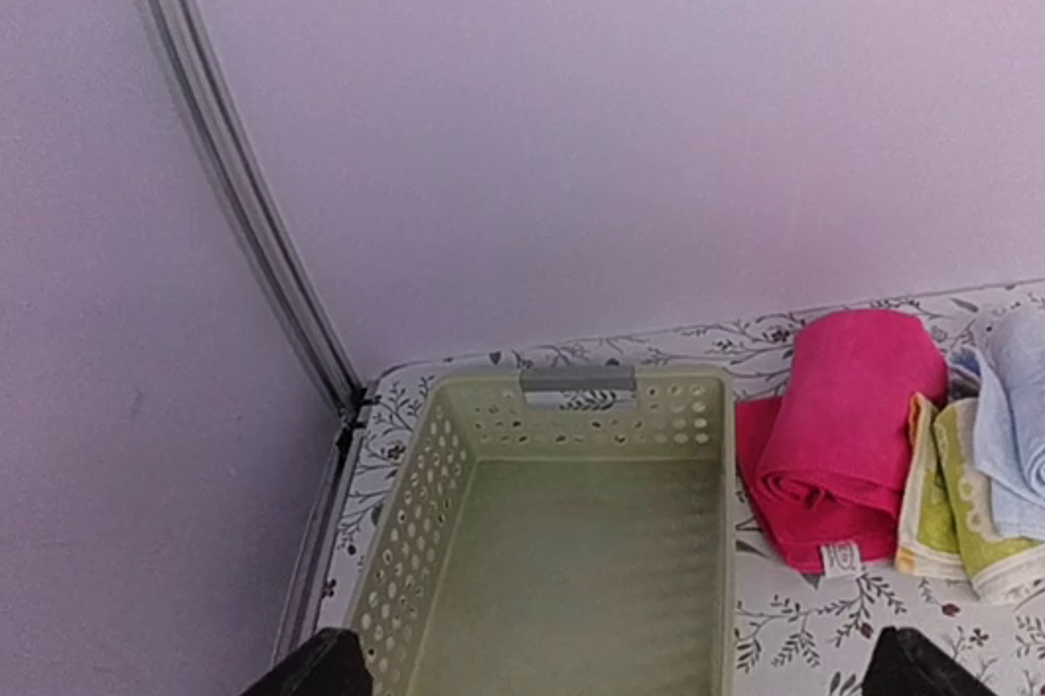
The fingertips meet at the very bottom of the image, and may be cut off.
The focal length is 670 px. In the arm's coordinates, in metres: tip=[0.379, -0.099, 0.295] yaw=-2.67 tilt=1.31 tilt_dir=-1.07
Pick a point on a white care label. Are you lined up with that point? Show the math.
White care label: at (842, 558)
Spot straight below the gripper: below the image
Error right in the image ≈ 0.114 m
Error up in the image ≈ 0.171 m
Image right, in the arm's axes = (cos(yaw), sin(yaw)) = (cos(-2.67), sin(-2.67)) = (-0.891, -0.454)
Image up, in the arm's axes = (-sin(yaw), cos(yaw)) = (0.454, -0.891)
Move = error right · image right + error up · image up = 0.114 · (-0.891, -0.454) + 0.171 · (0.454, -0.891) = (-0.024, -0.204) m
Goal = tip + move = (0.379, -0.099) + (-0.024, -0.204) = (0.355, -0.303) m
Distance to move = √((-0.024)² + (-0.204)²) = 0.205 m
Lined up (within 0.02 m)? 0.205 ≥ 0.02, so no
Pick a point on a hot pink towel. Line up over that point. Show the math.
Hot pink towel: at (825, 448)
Spot straight below the gripper: below the image
Error right in the image ≈ 0.107 m
Error up in the image ≈ 0.223 m
Image right, in the arm's axes = (cos(yaw), sin(yaw)) = (cos(-2.67), sin(-2.67)) = (-0.891, -0.454)
Image up, in the arm's axes = (-sin(yaw), cos(yaw)) = (0.454, -0.891)
Move = error right · image right + error up · image up = 0.107 · (-0.891, -0.454) + 0.223 · (0.454, -0.891) = (0.006, -0.247) m
Goal = tip + move = (0.379, -0.099) + (0.006, -0.247) = (0.385, -0.346) m
Distance to move = √(0.006² + (-0.247)²) = 0.247 m
Already lined up (within 0.02 m)? 0.247 ≥ 0.02, so no
